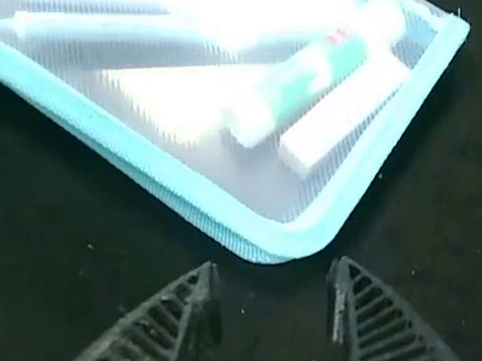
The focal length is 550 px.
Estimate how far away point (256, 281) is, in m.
0.205
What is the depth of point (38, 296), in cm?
19.7
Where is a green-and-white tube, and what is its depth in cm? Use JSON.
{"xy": [301, 81], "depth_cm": 23.3}
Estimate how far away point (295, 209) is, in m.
0.215
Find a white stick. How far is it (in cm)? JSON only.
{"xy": [344, 111], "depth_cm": 22.9}
